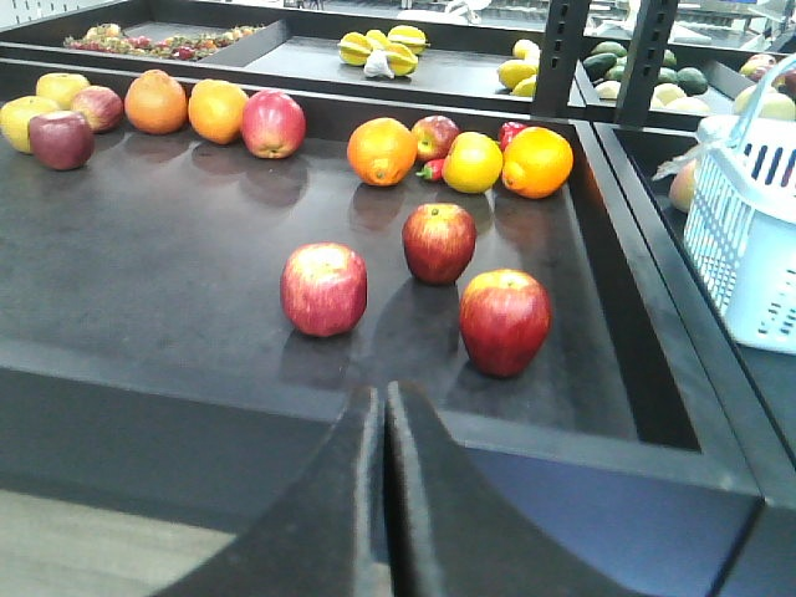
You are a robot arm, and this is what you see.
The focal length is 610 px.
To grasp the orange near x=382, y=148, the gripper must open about 0.092 metres.
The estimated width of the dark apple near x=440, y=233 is 0.071 metres.
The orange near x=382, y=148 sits 0.824 metres from the camera.
